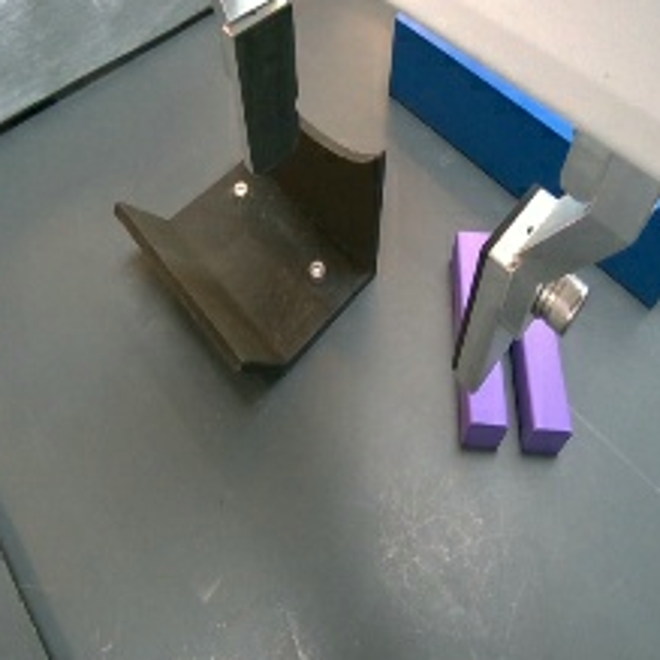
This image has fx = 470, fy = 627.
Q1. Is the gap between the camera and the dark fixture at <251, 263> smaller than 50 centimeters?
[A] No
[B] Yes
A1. B

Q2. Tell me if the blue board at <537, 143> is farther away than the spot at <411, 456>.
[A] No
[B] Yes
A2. B

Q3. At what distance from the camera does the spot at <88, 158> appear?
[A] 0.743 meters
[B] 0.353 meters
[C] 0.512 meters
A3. B

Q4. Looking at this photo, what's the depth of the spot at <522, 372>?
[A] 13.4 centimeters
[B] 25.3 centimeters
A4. B

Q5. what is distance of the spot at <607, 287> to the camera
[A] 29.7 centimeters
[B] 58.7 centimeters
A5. A

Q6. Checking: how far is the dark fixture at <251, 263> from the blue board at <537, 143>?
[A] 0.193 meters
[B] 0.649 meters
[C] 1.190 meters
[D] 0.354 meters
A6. A

